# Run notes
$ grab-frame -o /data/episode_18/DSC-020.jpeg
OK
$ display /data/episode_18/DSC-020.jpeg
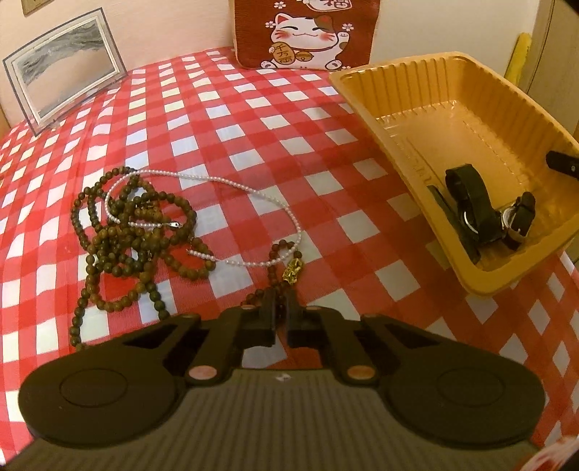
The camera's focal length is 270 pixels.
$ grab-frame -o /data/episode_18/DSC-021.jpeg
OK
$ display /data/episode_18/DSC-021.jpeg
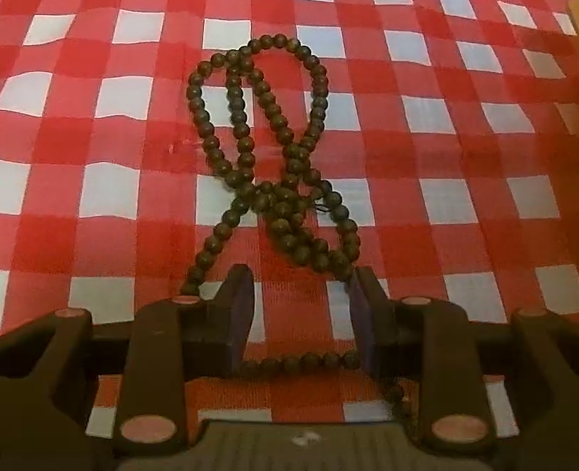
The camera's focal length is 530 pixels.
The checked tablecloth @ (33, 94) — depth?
9.6 in
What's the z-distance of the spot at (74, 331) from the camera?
3.5 in
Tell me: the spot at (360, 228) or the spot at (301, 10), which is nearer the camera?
the spot at (360, 228)
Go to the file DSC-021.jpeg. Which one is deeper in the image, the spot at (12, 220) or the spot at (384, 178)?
the spot at (384, 178)
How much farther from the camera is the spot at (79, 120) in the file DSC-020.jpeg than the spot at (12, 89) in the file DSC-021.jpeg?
3.2 in
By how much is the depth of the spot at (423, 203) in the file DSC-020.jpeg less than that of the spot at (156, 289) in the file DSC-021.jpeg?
2.3 in
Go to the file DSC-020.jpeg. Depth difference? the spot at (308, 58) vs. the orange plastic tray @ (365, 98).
4.2 in
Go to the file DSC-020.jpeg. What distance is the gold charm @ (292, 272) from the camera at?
7.0 in
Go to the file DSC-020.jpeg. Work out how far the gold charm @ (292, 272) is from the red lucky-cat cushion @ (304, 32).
15.2 in
